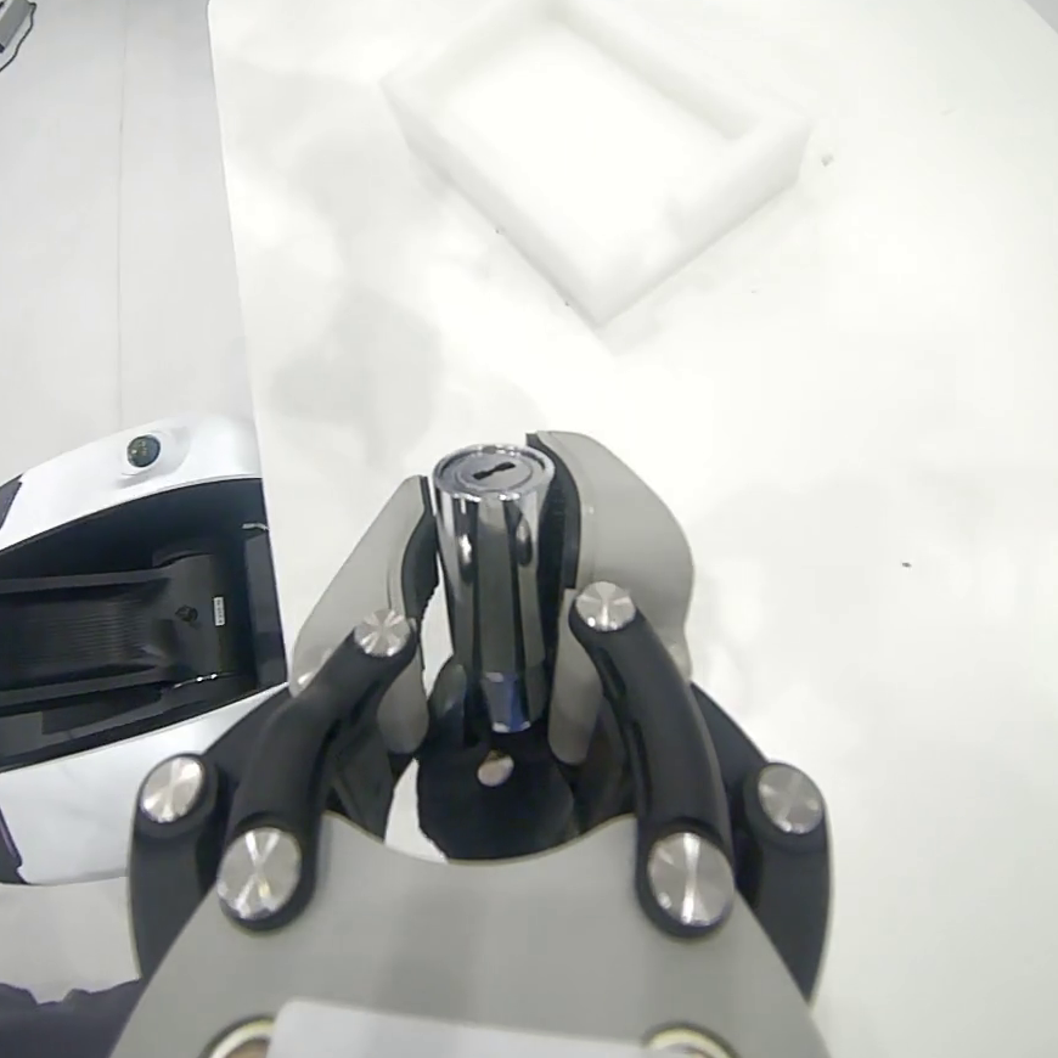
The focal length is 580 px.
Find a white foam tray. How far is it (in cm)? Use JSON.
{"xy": [596, 145], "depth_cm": 38.5}
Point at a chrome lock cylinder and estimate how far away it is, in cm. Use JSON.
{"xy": [483, 569], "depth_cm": 10.3}
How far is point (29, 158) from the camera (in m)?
1.745
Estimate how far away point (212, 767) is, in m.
0.072
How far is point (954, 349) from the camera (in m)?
0.303
